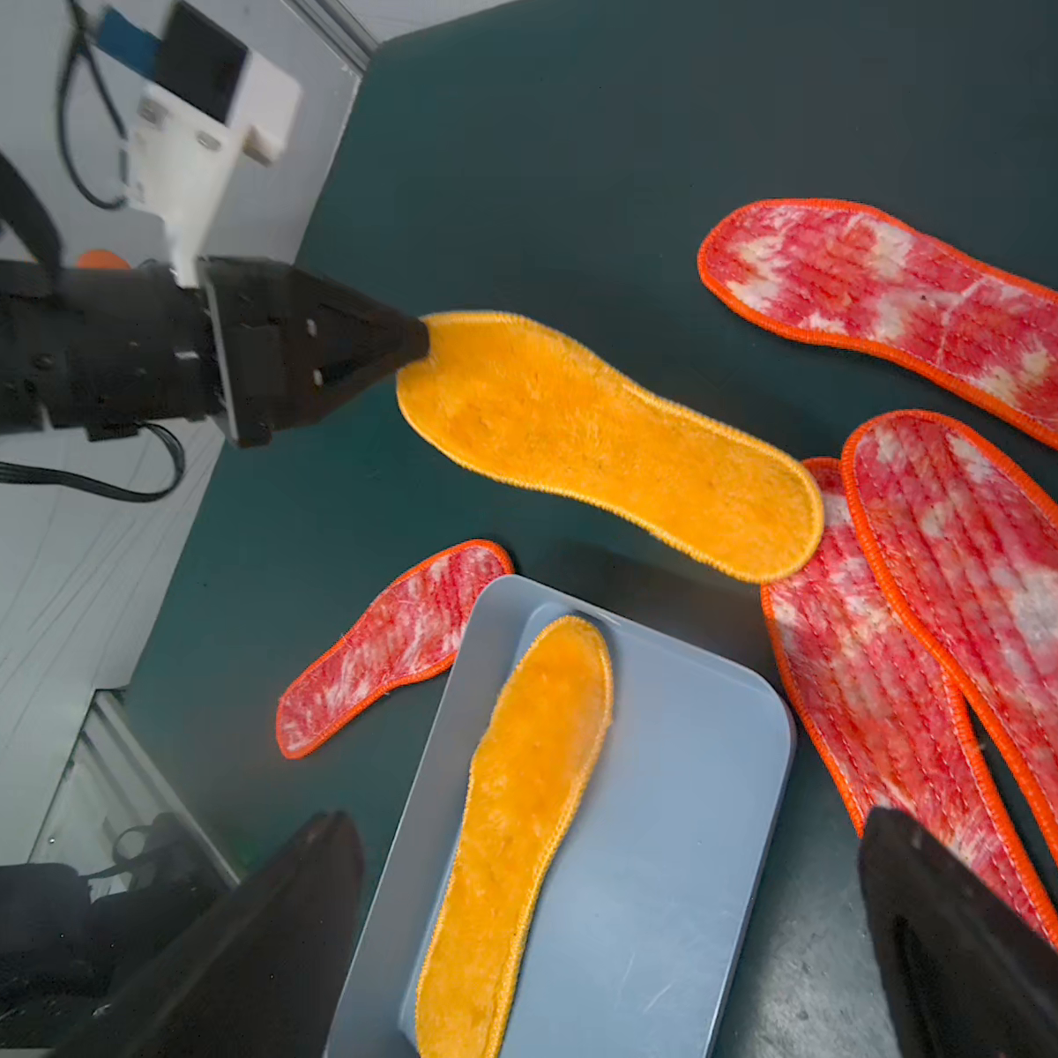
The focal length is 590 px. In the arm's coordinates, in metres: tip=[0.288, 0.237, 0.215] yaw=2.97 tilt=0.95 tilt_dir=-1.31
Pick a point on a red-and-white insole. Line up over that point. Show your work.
Red-and-white insole: pixel (992, 575)
Spot straight below the gripper: (833, 796)
Gap right in the picture ≈ 0.074 m
Gap up in the picture ≈ 0.080 m
Picture right, in the arm's axes = (cos(yaw), sin(yaw)) = (cos(2.97), sin(2.97)) = (-0.985, 0.171)
Picture up, in the arm's axes = (-sin(yaw), cos(yaw)) = (-0.171, -0.985)
Move = gap right × picture right + gap up × picture up = 0.074 × (-0.985, 0.171) + 0.080 × (-0.171, -0.985) = (-0.087, -0.066) m
New position = tip + move = (0.288, 0.237) + (-0.087, -0.066) = (0.201, 0.171) m
Length of the move = √((-0.087)² + (-0.066)²) = 0.109 m
Lined up to begin with (within 0.02 m)? 0.109 ≥ 0.02, so no
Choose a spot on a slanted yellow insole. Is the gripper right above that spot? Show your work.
Slanted yellow insole: pixel (533, 762)
Spot straight below the gripper: (833, 796)
Gap right in the picture ≈ -0.151 m
Gap up in the picture ≈ 0.011 m
Picture right, in the arm's axes = (cos(yaw), sin(yaw)) = (cos(2.97), sin(2.97)) = (-0.985, 0.171)
Picture up, in the arm's axes = (-sin(yaw), cos(yaw)) = (-0.171, -0.985)
Move = gap right × picture right + gap up × picture up = -0.151 × (-0.985, 0.171) + 0.011 × (-0.171, -0.985) = (0.147, -0.037) m
New position = tip + move = (0.288, 0.237) + (0.147, -0.037) = (0.435, 0.200) m
Length of the move = √(0.147² + (-0.037)²) = 0.152 m
Lined up (within 0.02 m)? 0.152 ≥ 0.02, so no
